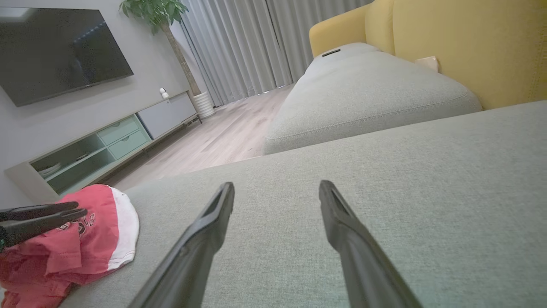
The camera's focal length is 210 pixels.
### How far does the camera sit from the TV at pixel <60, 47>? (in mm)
roughly 1818 mm

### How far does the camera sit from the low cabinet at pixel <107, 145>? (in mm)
roughly 1863 mm

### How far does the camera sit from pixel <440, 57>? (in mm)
roughly 666 mm

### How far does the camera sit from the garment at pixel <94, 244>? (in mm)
roughly 254 mm

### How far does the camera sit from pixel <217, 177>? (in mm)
roughly 387 mm

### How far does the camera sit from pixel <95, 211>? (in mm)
roughly 307 mm

